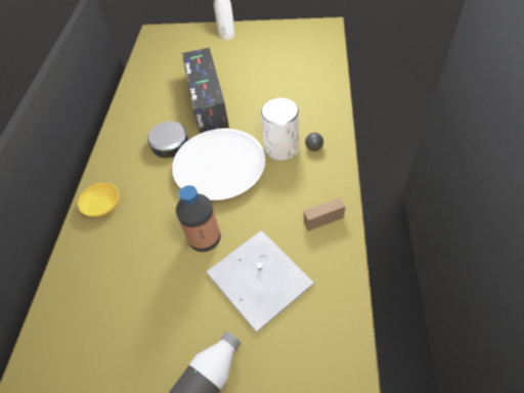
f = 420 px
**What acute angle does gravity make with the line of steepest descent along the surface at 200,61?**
90°

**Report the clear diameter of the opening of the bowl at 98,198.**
7.7 centimeters

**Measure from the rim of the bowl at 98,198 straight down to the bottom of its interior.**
1.8 centimeters

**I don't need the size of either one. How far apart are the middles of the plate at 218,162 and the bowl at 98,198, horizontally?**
24.9 centimeters

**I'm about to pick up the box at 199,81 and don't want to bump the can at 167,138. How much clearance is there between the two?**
2.8 centimeters

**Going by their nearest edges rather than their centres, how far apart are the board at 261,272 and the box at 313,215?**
6.6 centimeters

